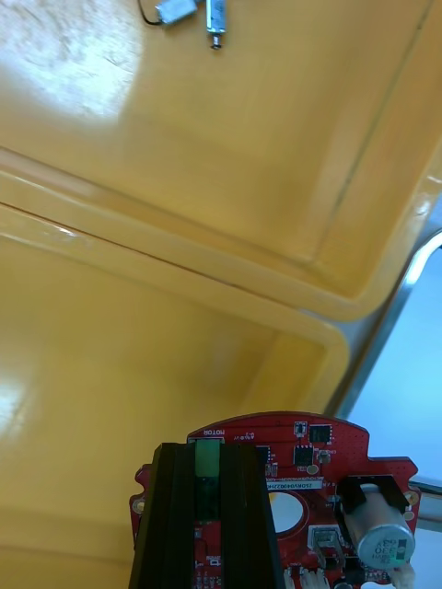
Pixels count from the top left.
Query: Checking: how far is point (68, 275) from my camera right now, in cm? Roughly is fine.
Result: Roughly 24 centimeters.
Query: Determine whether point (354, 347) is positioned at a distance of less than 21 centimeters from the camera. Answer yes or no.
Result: No
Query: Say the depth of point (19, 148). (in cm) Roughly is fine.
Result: It's 22 centimeters away.
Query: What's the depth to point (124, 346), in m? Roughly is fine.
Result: 0.26 meters or so.
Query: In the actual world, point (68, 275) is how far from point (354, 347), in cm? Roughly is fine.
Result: Roughly 23 centimeters in a straight line.
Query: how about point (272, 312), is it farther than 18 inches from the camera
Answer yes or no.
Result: No
